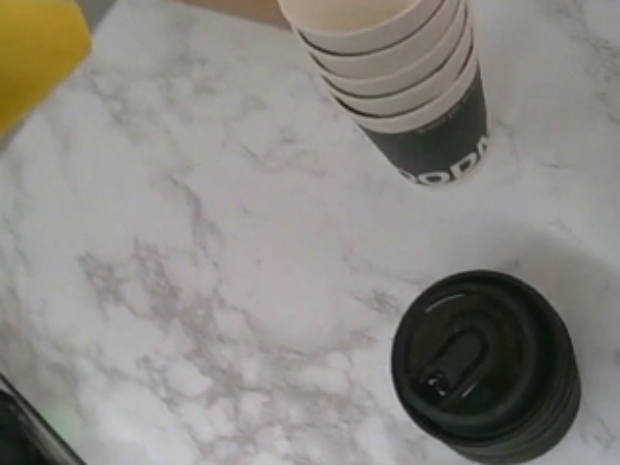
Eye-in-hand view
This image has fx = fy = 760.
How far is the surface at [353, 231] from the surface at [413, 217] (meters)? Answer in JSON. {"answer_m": 0.042}
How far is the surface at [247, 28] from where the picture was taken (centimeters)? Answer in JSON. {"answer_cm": 64.8}
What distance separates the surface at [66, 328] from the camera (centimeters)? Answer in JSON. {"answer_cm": 58.9}
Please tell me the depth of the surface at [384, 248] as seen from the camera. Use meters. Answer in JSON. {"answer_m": 0.510}
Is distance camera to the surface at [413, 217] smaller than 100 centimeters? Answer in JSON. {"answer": true}
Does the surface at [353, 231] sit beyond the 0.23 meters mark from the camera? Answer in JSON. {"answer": true}
